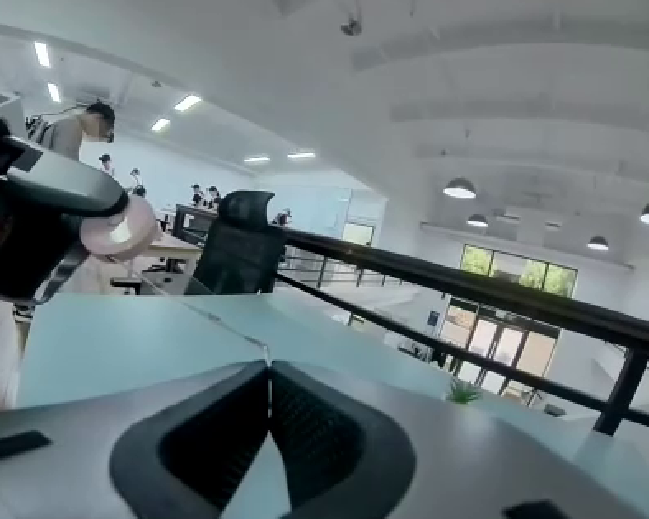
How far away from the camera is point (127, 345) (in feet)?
1.151

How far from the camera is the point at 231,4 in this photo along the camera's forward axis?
1.626 metres

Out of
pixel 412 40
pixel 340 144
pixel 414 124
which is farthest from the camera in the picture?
pixel 414 124

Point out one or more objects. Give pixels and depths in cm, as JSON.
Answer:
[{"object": "black office chair", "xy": [238, 254], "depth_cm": 102.4}, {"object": "pink case", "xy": [122, 224], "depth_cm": 11.5}]

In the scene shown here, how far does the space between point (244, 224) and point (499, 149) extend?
5.204 meters

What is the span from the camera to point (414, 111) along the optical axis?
389.1 cm

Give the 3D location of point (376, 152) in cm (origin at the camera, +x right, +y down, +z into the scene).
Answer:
(100.6, -194.5, 436.2)

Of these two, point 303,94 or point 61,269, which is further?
point 303,94

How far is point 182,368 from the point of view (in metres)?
0.364

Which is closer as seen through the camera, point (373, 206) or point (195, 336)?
point (195, 336)

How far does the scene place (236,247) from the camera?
3.406 feet

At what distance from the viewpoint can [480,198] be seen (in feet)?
18.728

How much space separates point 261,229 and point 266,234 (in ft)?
0.128

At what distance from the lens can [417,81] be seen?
320.7 cm

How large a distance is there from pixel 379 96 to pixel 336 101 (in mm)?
1115

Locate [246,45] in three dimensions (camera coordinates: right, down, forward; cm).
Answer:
(-73.0, -224.0, 195.1)

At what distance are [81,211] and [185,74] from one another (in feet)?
8.294

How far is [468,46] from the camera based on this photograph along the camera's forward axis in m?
2.256
